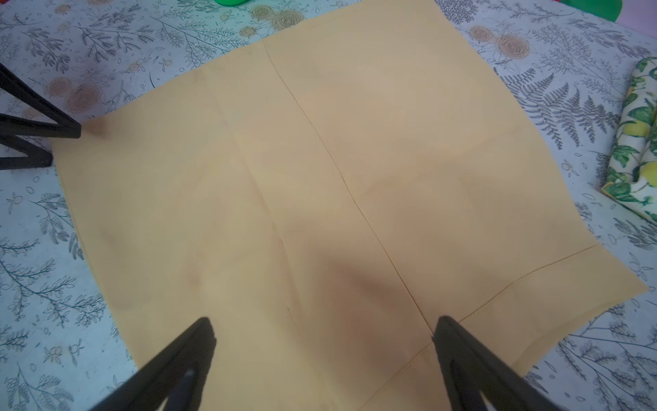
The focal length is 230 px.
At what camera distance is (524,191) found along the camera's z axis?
0.227 m

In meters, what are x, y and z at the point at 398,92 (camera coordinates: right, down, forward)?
(0.088, -0.119, 0.271)

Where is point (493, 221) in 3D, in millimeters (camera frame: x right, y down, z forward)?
(160, 17, 217)

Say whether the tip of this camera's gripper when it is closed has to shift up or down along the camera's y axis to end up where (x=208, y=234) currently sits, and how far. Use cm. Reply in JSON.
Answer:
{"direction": "up", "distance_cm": 2.2}

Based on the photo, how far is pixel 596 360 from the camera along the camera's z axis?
0.179m

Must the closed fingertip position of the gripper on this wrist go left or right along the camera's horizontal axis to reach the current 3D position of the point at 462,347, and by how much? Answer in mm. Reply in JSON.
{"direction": "right", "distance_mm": 46}

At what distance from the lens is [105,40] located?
0.308 meters

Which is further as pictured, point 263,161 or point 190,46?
point 190,46

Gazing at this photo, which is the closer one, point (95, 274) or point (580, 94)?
point (95, 274)

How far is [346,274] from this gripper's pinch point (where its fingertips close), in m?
0.110

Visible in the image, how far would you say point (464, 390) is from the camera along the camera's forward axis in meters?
0.081

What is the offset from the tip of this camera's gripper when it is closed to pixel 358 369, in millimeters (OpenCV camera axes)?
(26, 71, 84)

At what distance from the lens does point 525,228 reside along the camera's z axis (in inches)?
8.44

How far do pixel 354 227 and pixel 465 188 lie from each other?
0.118 meters

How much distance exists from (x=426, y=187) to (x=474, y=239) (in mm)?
61

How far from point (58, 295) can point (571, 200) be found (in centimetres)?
47.8

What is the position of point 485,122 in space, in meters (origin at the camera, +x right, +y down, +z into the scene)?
(0.179, -0.081, 0.255)

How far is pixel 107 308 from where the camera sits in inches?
7.71

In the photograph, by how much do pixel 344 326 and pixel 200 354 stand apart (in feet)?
0.416

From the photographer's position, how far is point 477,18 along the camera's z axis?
1.024 feet

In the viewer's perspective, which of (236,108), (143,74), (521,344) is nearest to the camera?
(521,344)

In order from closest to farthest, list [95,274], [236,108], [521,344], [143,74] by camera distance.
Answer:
[521,344] < [95,274] < [236,108] < [143,74]

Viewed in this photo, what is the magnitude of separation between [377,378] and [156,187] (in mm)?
259

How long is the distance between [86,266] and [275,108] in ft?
0.754

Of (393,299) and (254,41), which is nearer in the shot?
(393,299)

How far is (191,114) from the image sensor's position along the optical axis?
0.866ft

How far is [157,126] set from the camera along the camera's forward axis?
25.9cm
